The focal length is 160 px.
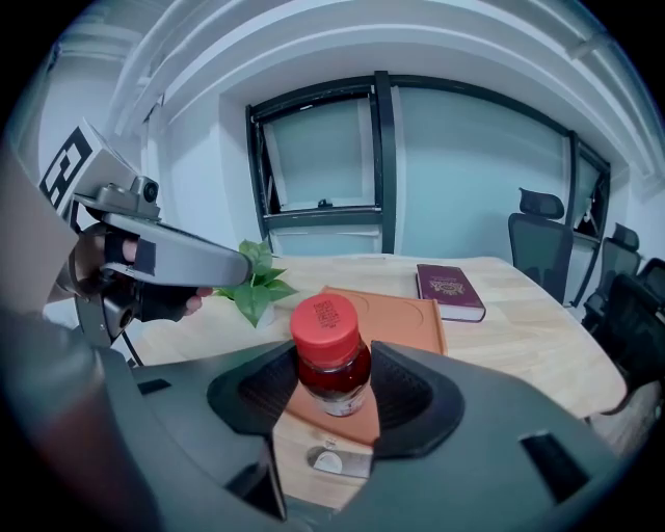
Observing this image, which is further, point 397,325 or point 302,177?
point 302,177

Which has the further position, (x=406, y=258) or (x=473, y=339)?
(x=406, y=258)

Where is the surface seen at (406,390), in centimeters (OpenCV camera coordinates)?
(3.2, 5.6, 5.6)

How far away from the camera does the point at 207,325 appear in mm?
355

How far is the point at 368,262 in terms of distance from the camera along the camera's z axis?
0.671 metres

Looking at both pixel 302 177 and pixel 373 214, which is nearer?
pixel 373 214

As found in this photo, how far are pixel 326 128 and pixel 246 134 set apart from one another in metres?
0.569

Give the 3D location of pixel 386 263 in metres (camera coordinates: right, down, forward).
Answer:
(0.218, -0.006, 0.650)

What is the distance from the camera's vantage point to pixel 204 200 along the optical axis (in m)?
0.856

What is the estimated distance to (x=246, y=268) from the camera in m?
0.109

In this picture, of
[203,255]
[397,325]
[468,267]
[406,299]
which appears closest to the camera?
[203,255]

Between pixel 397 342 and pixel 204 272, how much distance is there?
9.88 inches

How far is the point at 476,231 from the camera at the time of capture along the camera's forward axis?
0.857m

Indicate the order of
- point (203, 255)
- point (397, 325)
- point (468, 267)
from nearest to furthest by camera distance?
point (203, 255) < point (397, 325) < point (468, 267)

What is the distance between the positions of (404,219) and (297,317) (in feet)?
3.500

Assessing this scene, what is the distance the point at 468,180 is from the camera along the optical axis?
75.2 centimetres

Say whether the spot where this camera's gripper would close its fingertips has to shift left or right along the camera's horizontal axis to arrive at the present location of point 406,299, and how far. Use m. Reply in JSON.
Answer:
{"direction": "right", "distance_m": 0.156}

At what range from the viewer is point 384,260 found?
67.5 cm

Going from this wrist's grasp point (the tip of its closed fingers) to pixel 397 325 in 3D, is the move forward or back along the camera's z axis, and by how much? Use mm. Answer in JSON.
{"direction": "forward", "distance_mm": 142}

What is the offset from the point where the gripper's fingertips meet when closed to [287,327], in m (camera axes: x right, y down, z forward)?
(-0.107, 0.099, 0.249)

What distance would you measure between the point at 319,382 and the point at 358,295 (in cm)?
26.6

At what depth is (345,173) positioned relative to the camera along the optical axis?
1026mm

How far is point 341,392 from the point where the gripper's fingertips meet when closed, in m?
0.038

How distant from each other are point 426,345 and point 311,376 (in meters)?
0.204

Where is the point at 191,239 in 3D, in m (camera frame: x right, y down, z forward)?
(-0.088, -0.016, 0.077)

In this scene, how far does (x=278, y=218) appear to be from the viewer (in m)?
1.096

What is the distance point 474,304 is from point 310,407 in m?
0.397
